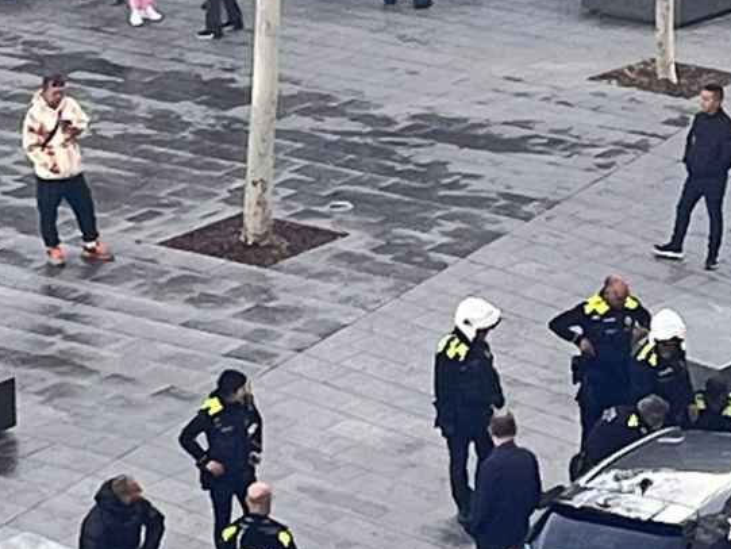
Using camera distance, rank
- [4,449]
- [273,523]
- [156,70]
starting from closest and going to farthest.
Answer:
[273,523] < [4,449] < [156,70]

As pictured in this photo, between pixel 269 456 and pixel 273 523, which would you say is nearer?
pixel 273 523

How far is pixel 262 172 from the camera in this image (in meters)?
28.8

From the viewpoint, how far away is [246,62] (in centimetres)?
3413

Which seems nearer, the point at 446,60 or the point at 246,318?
the point at 246,318

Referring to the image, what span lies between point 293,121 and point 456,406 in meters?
9.11

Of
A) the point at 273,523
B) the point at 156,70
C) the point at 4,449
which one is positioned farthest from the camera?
the point at 156,70

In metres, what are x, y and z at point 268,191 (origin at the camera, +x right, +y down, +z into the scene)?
(-0.76, -0.65, 28.97)

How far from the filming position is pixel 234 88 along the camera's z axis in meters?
33.4

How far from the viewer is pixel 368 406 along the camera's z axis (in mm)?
26005

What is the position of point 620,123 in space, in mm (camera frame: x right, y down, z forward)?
(2247, -1328, 32356)

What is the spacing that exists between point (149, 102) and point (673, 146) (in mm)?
4836

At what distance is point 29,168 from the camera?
31.0 metres

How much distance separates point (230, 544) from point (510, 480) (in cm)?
200

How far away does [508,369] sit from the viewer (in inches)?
1054

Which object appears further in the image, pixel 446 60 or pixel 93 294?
pixel 446 60

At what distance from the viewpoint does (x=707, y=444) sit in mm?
22411

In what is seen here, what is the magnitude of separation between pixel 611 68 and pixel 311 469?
1012 centimetres

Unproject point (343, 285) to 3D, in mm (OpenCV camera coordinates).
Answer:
(-165, 88, 28287)

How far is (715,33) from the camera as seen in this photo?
3534 centimetres

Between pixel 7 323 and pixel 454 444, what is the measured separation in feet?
16.0

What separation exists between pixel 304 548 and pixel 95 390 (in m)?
3.10

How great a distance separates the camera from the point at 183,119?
1282 inches
